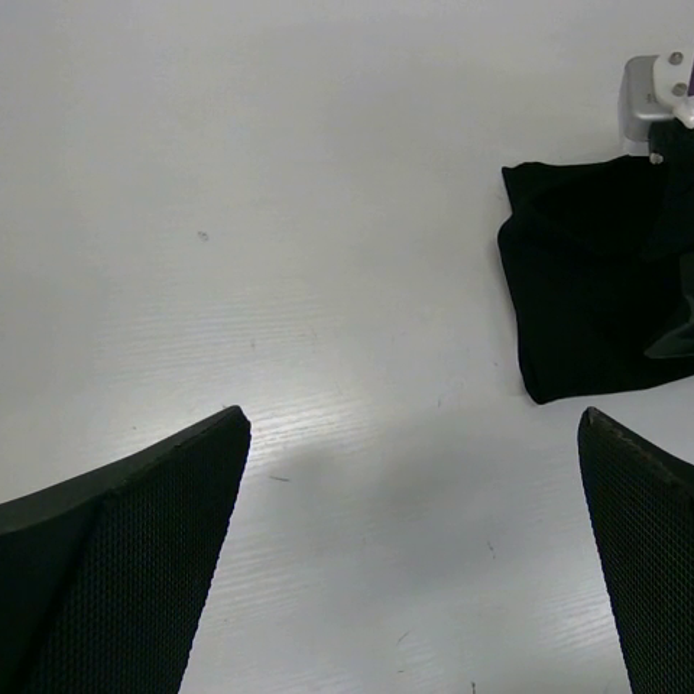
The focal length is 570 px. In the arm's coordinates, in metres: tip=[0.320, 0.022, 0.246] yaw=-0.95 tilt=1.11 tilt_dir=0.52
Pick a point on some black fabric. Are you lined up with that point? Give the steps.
Black fabric: pixel (592, 302)
Going straight down, the gripper lands at: (353, 453)
Error right in the picture ≈ 0.167 m
Error up in the picture ≈ 0.111 m
Picture right, in the arm's axes = (cos(yaw), sin(yaw)) = (cos(-0.95), sin(-0.95)) = (0.582, -0.813)
Picture up, in the arm's axes = (-sin(yaw), cos(yaw)) = (0.813, 0.582)
Move = error right * picture right + error up * picture up = 0.167 * (0.582, -0.813) + 0.111 * (0.813, 0.582) = (0.187, -0.071) m
New position = tip + move = (0.320, 0.022) + (0.187, -0.071) = (0.507, -0.049) m
Distance to move = sqrt(0.187^2 + (-0.071)^2) = 0.200 m
Lined up (within 0.02 m)? 0.200 >= 0.02, so no
